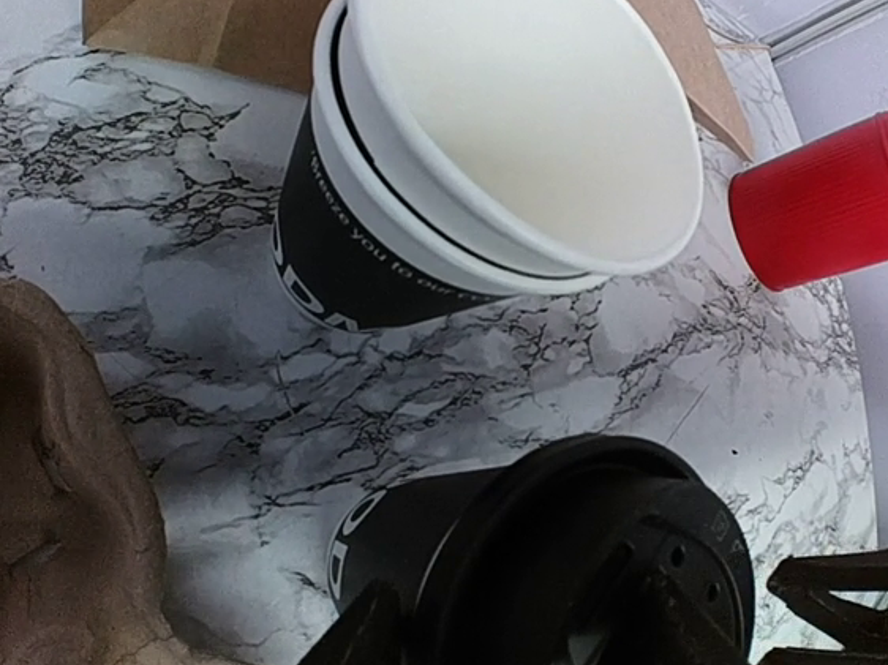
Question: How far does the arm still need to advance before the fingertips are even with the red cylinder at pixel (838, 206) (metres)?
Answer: 0.264 metres

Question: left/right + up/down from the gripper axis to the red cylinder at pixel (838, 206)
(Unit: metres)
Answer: right by 0.224 metres, up by 0.030 metres

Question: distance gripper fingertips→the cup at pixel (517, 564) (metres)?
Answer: 0.016 metres

